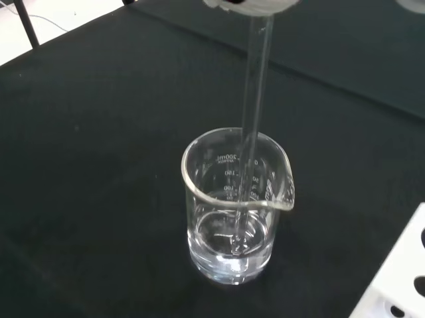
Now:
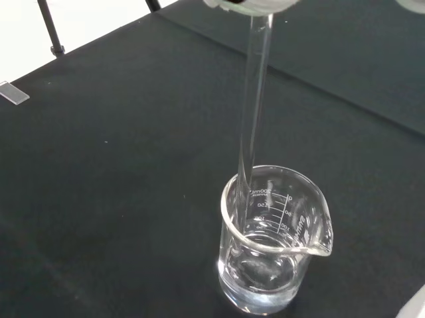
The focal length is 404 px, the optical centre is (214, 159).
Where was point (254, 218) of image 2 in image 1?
[223, 188]
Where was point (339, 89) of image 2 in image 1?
[310, 70]
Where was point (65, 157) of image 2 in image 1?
[33, 143]
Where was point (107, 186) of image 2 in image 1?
[76, 169]
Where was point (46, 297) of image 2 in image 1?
[12, 278]
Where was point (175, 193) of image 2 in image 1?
[146, 173]
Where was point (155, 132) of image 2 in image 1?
[126, 116]
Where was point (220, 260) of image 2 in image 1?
[188, 230]
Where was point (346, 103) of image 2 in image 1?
[318, 82]
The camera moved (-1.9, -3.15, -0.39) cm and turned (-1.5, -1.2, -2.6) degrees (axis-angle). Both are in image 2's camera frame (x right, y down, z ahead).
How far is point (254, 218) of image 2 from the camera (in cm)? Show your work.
Match in image 1: (223, 188)
Lens distortion: small
Corrected for the turn = (223, 188) rotated by (1.5, 1.2, 2.6) degrees = (230, 178)
Parallax in y = 178 - 218 = -40 px
Pixels from centre = 178 - 159 = 19 px
Depth = (focal length * move down - pixels from centre * move ahead) / parallax = (404 * (-3.15) - 19 * (-0.39)) / (-40) = (-1272.6 - (-7.41)) / (-40) = -1265.19 / (-40) = 31.6 cm
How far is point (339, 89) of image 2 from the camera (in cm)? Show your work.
Match in image 1: (310, 70)
Lens distortion: small
Corrected for the turn = (310, 70) rotated by (1.5, 1.2, 2.6) degrees = (324, 63)
Parallax in y = 63 - 89 = -26 px
Pixels from centre = 63 - 159 = -96 px
Depth = (focal length * move down - pixels from centre * move ahead) / parallax = (404 * (-3.15) - (-96) * (-0.39)) / (-26) = (-1272.6 - 37.44) / (-26) = -1310.04 / (-26) = 50.4 cm
